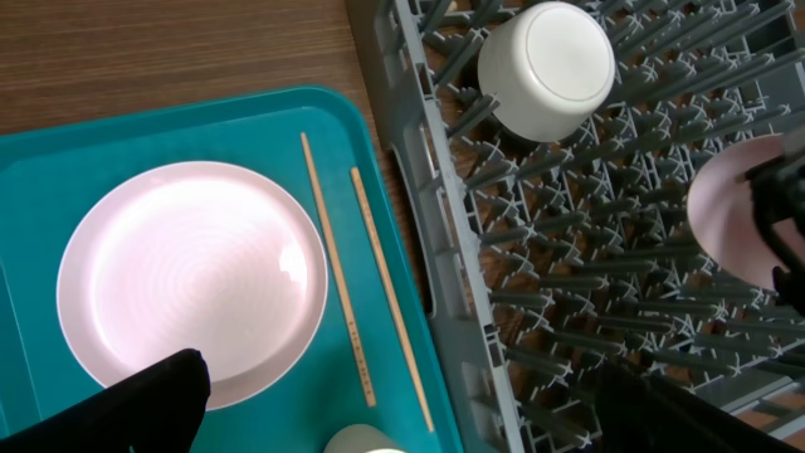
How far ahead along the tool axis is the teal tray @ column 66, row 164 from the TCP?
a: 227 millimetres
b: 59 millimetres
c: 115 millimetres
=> a
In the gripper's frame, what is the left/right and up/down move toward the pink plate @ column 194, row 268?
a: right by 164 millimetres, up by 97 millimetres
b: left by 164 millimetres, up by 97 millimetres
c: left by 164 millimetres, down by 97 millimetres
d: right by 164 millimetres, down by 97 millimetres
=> c
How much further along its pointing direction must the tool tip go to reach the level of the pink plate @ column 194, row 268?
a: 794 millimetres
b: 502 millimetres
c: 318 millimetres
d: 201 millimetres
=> d
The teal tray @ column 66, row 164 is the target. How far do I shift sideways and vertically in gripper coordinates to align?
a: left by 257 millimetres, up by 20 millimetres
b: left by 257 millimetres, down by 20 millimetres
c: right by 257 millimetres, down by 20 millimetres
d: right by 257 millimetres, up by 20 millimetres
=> b
